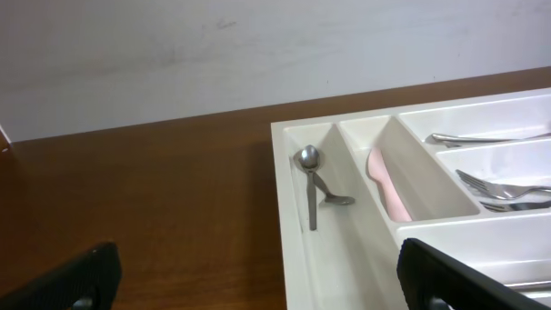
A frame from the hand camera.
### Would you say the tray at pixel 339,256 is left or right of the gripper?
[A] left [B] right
[B]

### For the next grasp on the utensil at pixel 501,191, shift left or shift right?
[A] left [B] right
[B]

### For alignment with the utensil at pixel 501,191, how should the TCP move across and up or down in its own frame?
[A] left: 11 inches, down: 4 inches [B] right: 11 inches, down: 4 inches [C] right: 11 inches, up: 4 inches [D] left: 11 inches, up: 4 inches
[B]

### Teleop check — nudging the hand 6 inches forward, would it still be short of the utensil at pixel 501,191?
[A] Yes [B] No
[A]

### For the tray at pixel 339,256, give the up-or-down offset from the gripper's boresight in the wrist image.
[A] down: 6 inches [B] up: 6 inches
[A]

